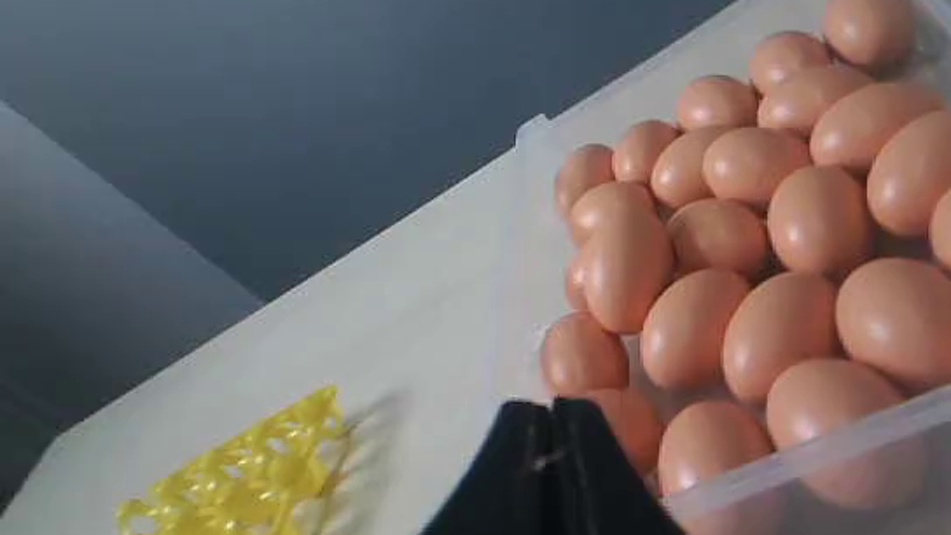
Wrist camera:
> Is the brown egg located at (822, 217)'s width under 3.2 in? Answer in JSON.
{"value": true}
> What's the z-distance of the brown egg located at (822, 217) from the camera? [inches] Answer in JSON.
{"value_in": 13.7}
